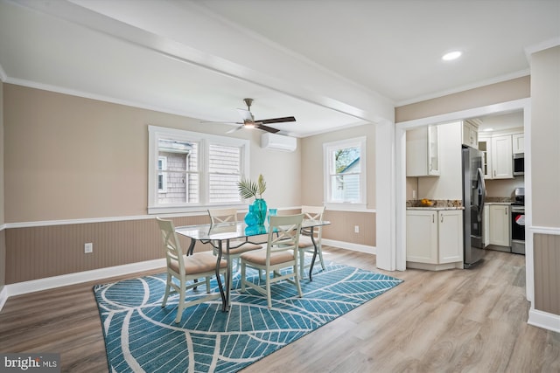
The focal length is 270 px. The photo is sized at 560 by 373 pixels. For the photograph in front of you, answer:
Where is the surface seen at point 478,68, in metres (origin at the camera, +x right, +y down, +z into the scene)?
(2.17, -1.29, 2.97)

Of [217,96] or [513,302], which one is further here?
[217,96]

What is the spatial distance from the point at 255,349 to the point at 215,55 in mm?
2245

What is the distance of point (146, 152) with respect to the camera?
4129 mm

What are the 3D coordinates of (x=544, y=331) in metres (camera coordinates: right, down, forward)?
(2.24, 1.23, 2.30)

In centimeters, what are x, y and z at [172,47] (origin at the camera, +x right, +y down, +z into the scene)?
(-76, -99, 193)

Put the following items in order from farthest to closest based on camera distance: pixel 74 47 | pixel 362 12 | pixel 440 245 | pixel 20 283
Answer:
pixel 440 245 > pixel 20 283 > pixel 74 47 > pixel 362 12

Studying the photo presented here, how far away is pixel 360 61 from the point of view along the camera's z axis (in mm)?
2840

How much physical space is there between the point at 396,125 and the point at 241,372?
3733mm

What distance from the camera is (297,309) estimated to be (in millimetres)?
2695

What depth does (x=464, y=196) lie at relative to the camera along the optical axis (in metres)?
4.19

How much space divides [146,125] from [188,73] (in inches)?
59.4

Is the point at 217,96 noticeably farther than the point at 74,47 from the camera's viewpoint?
Yes

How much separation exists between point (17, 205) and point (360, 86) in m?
4.39

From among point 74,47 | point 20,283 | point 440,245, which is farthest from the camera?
point 440,245

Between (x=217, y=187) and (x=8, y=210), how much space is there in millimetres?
2701

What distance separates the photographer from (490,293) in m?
3.13

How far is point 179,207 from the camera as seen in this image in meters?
4.41

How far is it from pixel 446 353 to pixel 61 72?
4527 mm

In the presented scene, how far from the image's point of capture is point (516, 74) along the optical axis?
9.96 feet

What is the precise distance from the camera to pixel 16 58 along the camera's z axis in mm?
2666

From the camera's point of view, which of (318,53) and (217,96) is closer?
(318,53)

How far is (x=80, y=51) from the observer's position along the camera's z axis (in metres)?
2.55
